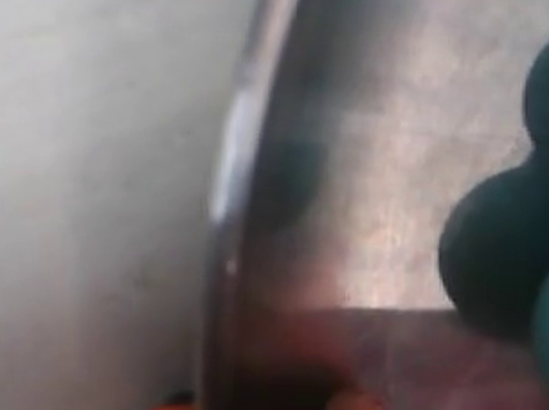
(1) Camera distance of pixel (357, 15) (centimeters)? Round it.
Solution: Roughly 11 cm from the viewpoint.
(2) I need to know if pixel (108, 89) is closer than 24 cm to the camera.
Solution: yes
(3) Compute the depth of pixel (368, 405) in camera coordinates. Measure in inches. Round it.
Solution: Depth: 4 in.
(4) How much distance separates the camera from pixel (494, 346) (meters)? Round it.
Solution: Its depth is about 0.14 m.
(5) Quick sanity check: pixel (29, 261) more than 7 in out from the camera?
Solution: no
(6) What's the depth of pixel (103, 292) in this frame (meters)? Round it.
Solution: I'd estimate 0.12 m.
